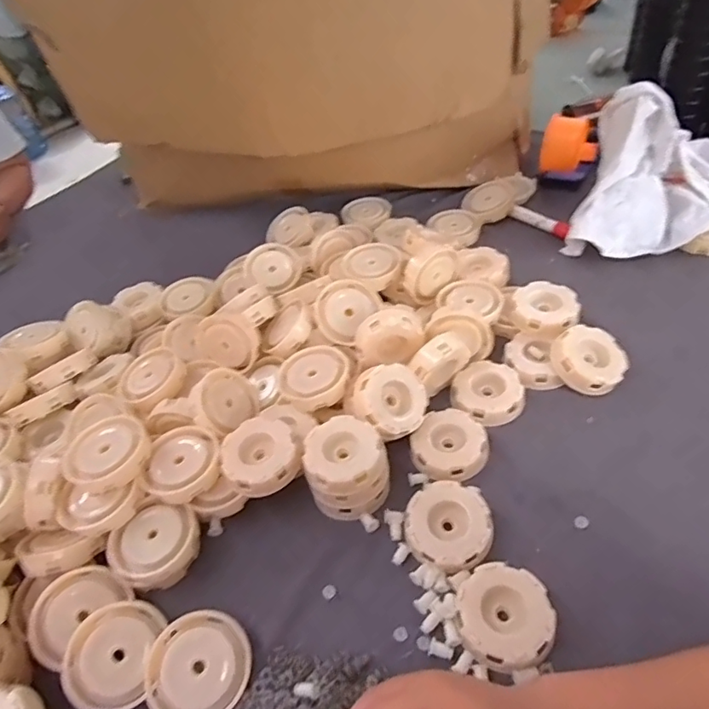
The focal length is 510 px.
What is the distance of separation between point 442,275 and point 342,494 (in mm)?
267

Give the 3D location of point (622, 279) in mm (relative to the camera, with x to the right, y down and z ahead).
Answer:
(300, -83, 575)

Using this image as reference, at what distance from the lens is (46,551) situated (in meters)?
0.40

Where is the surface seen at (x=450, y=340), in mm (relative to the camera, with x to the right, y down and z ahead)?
(89, -13, 474)

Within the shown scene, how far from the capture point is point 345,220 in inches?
28.69

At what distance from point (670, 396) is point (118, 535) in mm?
499

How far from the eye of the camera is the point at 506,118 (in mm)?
706

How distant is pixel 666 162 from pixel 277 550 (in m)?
0.58

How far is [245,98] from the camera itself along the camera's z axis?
0.63 metres

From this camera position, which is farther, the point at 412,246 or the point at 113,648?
the point at 412,246

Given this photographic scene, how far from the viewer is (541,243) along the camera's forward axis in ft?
2.14

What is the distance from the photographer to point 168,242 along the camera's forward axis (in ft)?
3.46

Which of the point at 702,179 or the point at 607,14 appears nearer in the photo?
the point at 702,179

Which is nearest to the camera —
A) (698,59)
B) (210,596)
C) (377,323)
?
(210,596)

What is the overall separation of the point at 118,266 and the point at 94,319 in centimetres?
48.0

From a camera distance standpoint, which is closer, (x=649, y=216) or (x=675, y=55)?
(x=649, y=216)

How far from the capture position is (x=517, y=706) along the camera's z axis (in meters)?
0.24

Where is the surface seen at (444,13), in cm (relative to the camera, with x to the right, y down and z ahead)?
(10.5, -40.1, 60.5)

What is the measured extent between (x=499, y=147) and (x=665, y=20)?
0.42 m

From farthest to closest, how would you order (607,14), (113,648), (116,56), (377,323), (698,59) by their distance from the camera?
(607,14), (698,59), (116,56), (377,323), (113,648)

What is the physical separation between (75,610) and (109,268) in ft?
2.50

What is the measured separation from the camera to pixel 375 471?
0.41 metres

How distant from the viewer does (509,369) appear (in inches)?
19.39
